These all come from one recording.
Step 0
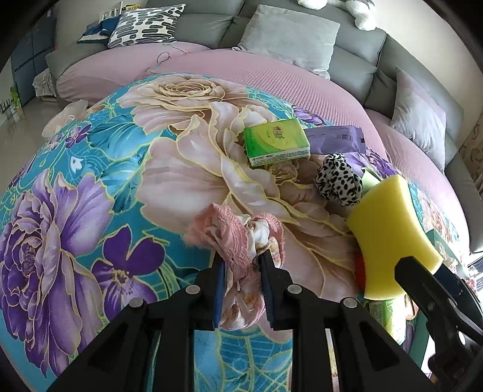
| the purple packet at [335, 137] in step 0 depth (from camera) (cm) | 17.5 |
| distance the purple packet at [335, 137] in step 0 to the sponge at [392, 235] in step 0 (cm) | 11.9 |
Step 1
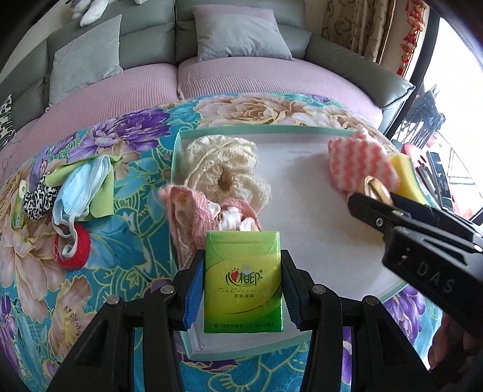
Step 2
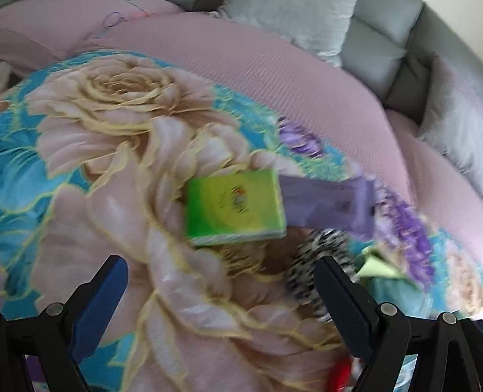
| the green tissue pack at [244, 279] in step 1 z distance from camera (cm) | 10.0 |
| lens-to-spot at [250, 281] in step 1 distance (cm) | 10.0 |
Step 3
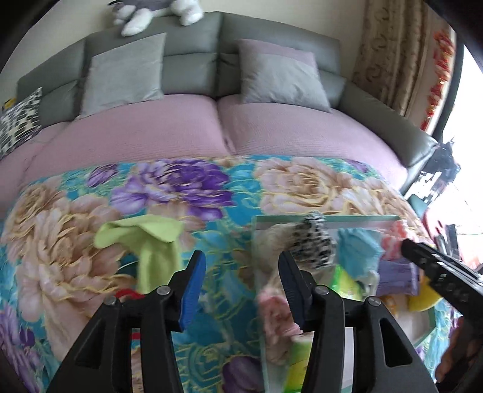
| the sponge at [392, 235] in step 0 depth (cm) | 11.6 |
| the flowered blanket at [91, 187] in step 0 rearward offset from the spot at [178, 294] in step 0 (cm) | 6.3 |
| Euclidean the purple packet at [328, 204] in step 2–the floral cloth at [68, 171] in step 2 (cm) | 19.8 |
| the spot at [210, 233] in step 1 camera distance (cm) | 11.2 |
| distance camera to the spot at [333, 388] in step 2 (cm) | 12.8 |
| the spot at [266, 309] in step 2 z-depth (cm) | 16.1 |
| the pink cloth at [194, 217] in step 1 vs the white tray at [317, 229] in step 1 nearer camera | pink cloth |
